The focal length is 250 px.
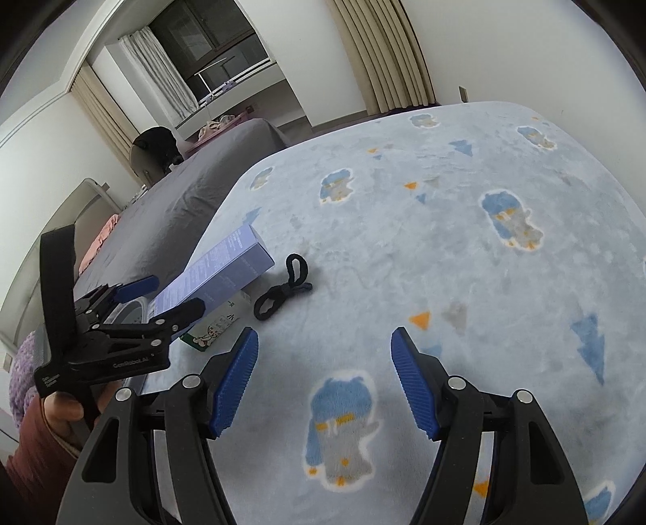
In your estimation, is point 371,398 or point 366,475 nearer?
point 366,475

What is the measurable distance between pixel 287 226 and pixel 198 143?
2.461 meters

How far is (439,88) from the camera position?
3.784ft

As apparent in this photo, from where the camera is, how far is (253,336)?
111mm

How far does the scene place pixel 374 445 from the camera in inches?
5.22

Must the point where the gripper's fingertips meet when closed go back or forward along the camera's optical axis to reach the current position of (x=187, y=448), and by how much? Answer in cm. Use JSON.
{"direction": "back", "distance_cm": 8.3}

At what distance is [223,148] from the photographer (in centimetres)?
87.0

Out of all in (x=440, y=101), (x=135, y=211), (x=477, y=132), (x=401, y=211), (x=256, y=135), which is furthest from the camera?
(x=440, y=101)

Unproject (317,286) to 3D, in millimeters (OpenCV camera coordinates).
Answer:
(-6, 10, 235)

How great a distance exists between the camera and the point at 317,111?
5.723ft

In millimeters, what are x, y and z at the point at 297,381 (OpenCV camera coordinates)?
(-21, 83, 184)

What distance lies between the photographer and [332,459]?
13.5 centimetres

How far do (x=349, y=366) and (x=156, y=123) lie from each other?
2.986 meters

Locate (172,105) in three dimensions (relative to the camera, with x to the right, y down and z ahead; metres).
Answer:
(-1.713, -1.922, 1.909)

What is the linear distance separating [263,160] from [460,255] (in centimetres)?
51.8

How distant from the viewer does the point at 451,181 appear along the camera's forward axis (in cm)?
24.8

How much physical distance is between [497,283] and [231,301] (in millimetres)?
242

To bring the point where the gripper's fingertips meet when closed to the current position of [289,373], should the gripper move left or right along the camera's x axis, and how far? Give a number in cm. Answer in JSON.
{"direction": "left", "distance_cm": 3.0}

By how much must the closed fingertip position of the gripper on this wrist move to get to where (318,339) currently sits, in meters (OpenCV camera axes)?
(-0.006, 0.016, 0.071)

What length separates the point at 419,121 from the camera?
376 mm

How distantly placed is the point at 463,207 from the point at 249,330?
0.229 metres

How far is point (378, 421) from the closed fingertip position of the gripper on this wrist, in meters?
0.071

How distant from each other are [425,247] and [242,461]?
0.803 ft

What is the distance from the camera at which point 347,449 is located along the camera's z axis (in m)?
0.137

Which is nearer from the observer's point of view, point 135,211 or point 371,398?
point 371,398

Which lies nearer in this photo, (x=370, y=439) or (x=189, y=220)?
(x=370, y=439)

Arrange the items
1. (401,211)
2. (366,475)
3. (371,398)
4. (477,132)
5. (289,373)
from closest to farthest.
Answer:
(366,475) < (371,398) < (289,373) < (401,211) < (477,132)
